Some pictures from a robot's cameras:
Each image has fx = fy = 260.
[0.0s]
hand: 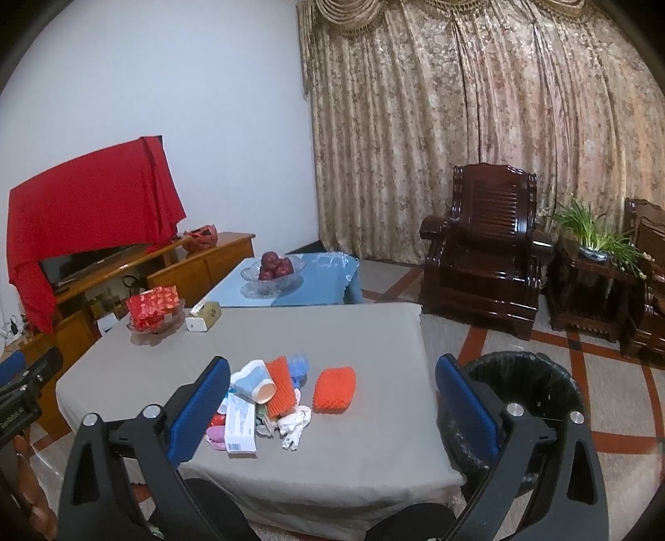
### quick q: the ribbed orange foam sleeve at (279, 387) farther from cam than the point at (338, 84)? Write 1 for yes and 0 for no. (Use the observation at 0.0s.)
0

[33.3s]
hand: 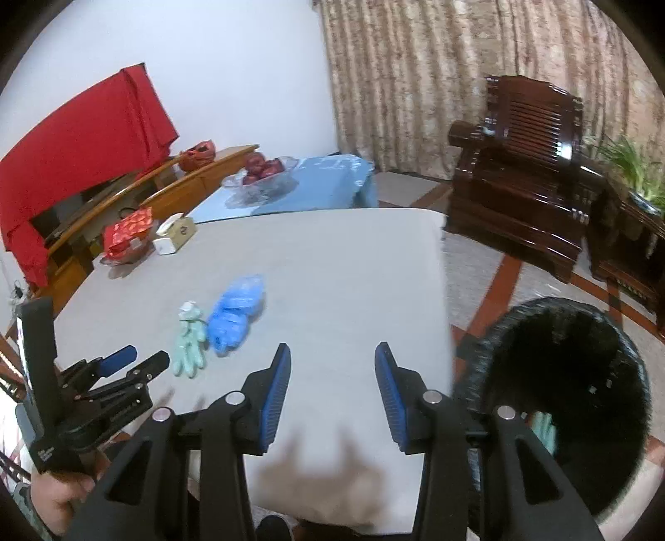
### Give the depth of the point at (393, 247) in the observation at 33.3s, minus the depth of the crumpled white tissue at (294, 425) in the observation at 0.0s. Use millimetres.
63 mm

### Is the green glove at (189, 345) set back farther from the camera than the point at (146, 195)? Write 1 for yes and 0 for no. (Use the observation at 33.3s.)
0

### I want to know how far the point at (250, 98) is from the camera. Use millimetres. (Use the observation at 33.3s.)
1571 mm

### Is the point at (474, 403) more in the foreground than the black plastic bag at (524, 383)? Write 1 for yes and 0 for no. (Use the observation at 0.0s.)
1

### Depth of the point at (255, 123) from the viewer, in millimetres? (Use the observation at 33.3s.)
1715 mm

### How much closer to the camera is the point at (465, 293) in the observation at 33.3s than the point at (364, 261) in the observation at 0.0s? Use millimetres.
1668 mm

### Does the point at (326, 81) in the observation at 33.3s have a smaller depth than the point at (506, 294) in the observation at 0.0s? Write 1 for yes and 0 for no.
0

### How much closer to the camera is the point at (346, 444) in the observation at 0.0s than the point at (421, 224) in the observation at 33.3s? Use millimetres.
131 mm

